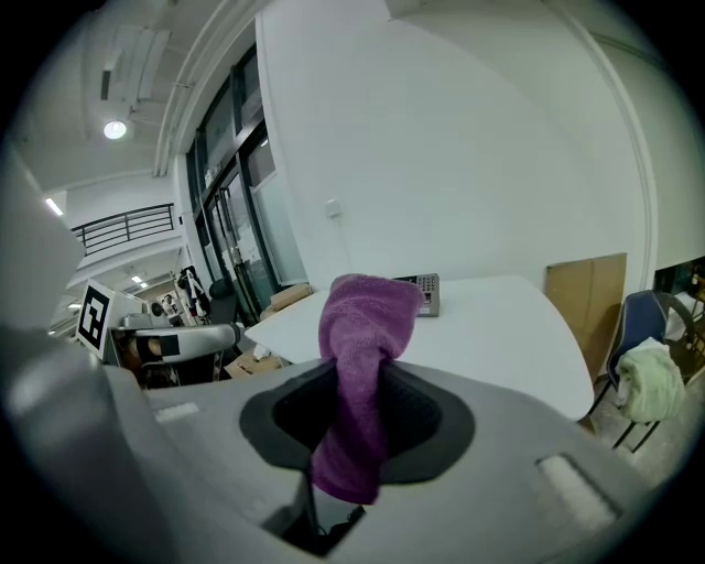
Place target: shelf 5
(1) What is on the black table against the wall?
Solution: The table is white, not black; a grey device with buttons is on it.
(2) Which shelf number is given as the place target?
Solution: Shelf 5
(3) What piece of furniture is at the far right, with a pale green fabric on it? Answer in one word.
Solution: Chair
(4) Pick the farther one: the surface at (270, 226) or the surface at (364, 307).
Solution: surface at (270, 226)
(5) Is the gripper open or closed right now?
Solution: The gripper is closed on the item it is holding.
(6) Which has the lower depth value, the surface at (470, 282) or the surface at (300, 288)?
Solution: surface at (470, 282)
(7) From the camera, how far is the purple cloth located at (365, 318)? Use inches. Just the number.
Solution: 4.2
